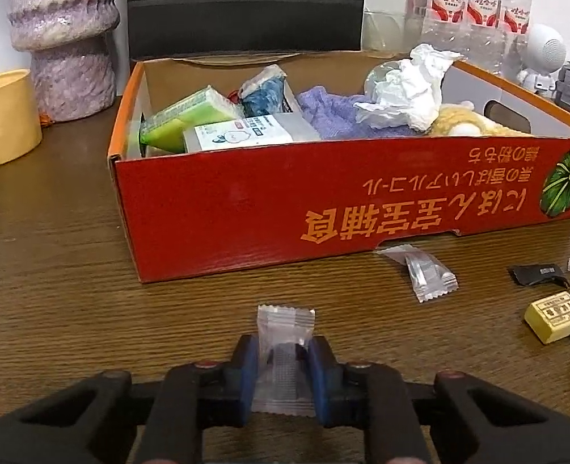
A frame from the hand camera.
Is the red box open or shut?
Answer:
open
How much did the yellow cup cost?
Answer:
I can't tell its price from the photo.
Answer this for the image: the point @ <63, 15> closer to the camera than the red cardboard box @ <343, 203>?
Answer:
No.
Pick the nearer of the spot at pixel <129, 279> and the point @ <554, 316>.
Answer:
The point @ <554, 316>.
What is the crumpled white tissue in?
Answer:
the red cardboard box
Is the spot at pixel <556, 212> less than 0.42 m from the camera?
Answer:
Yes.
